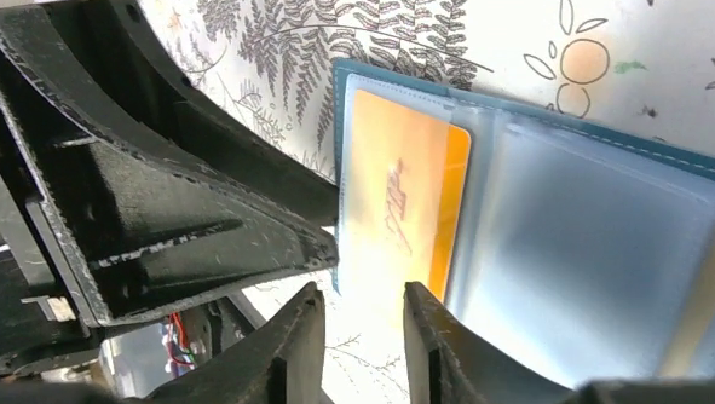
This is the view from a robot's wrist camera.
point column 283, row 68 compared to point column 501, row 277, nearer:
point column 501, row 277
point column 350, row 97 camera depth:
19 cm
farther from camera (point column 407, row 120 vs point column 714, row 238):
point column 407, row 120
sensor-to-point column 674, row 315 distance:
11 cm
